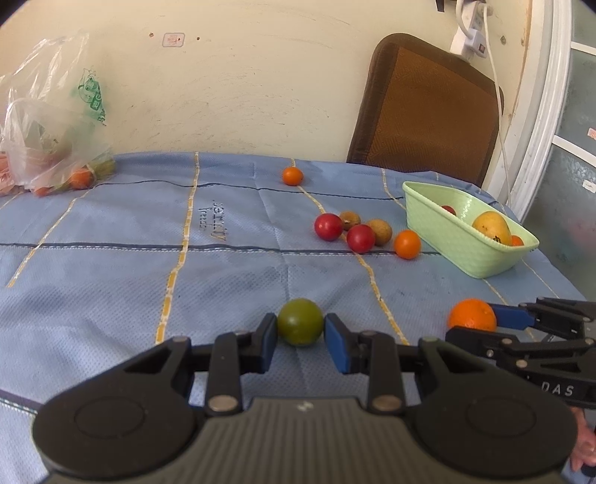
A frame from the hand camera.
Operator: Is the spot at <503, 364> further back in the scene than the spot at <266, 168>? Answer yes or no.
Robot: No.
Operator: How far is the spot at <242, 301> from where the picture was taken in centimetres?
Robot: Around 18.3 centimeters.
Operator: depth of the spot at <390, 125> relative to the spot at <422, 281>, how much more
Measure in centimetres.
Robot: Around 19.9 centimeters.
Operator: Let me know how far beyond the spot at <209, 267> the spot at <395, 181> sits along the viewing direction. Measure in centimetres.
Robot: Around 26.5 centimeters.
Operator: What's the length of the vector from the spot at <390, 125> to the spot at <422, 281> in centimetres?
Robot: Around 33.1 centimeters.
